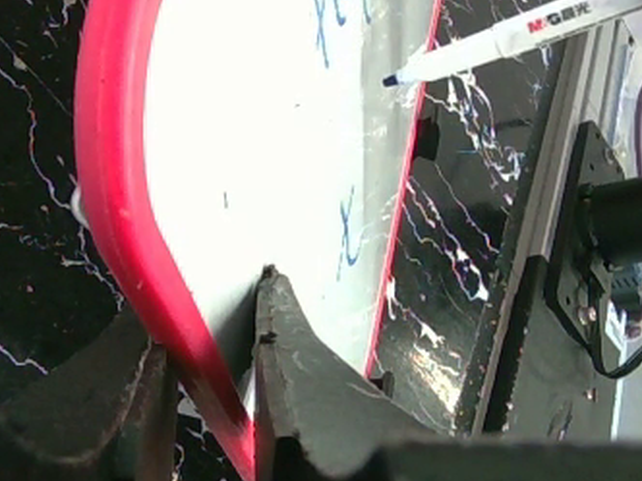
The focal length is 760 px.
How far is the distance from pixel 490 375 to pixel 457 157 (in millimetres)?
136

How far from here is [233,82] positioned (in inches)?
4.43

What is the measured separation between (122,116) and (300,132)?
0.297 ft

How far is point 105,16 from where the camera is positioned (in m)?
0.072

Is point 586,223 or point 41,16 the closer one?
point 41,16

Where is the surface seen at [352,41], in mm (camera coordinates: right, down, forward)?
(8, -55, 206)

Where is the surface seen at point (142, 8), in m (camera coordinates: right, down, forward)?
(-0.018, -0.023, 0.073)

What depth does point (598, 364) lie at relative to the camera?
56.6cm

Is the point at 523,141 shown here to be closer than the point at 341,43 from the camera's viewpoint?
No

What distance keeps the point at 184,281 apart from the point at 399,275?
1.062ft

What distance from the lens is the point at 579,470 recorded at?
3.6 centimetres

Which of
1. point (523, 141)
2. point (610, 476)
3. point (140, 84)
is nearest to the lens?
point (610, 476)

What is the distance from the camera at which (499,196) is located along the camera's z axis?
527 mm

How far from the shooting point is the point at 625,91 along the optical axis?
2.501ft

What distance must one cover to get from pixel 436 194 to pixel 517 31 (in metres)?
0.259

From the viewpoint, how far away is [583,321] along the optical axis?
56.2 cm

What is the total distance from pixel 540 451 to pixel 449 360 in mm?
410

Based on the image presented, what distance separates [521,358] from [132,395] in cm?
42.7

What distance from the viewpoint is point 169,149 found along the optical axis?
0.091 m

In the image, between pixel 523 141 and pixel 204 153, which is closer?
pixel 204 153

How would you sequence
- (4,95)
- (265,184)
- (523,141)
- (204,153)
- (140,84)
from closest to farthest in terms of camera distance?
(140,84) → (204,153) → (265,184) → (4,95) → (523,141)

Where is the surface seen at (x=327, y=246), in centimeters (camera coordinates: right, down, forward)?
(0.1, 0.1, 21.2)

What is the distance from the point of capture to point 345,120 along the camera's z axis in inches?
8.23
